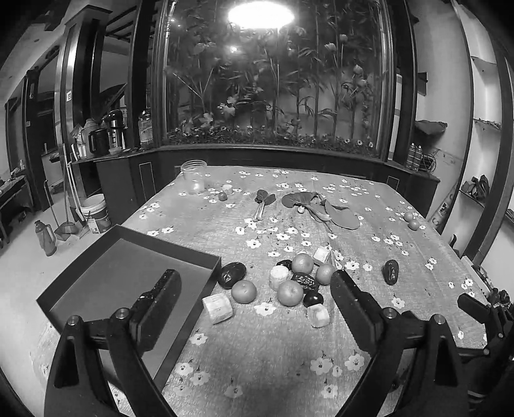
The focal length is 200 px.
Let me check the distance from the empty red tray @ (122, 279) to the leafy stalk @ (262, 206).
14.1 in.

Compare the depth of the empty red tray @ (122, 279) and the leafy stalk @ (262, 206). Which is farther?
The leafy stalk.

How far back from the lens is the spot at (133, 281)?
10.1 in.

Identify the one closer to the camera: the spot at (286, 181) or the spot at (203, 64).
The spot at (286, 181).

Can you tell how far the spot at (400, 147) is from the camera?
51.2 in.

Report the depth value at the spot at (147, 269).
11.2 in.

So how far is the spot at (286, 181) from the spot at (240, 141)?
34.0 in.

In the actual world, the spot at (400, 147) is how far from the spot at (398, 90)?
20.7 in.

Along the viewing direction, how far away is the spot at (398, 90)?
43.1 in.

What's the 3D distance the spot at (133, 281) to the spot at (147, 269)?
1.3 in.

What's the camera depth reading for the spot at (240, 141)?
54.2 in.

